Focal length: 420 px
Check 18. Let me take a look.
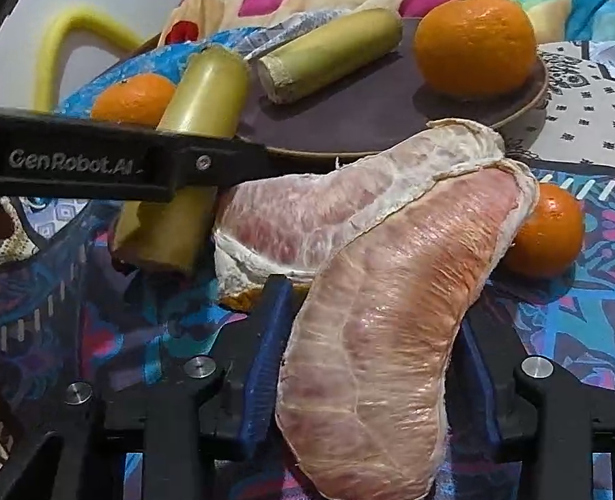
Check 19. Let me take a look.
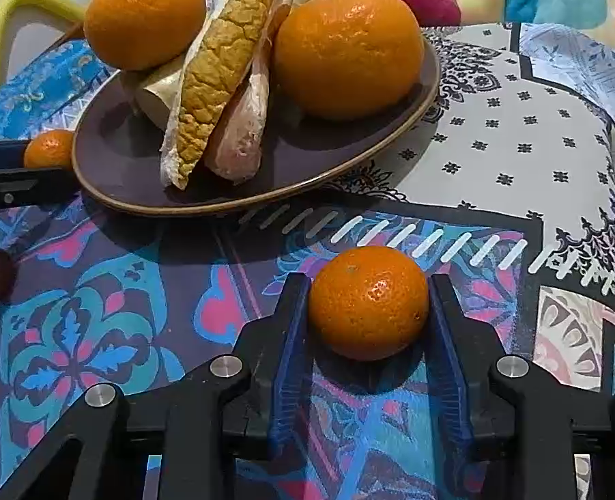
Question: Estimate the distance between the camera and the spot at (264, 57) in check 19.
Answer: Depth: 16.1cm.

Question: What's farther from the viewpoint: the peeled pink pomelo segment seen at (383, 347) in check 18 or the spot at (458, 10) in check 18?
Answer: Probably the spot at (458, 10) in check 18.

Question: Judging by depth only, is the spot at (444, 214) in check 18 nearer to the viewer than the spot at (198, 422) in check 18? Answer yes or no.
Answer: no

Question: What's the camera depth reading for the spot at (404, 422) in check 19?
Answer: Maybe 11.0cm.

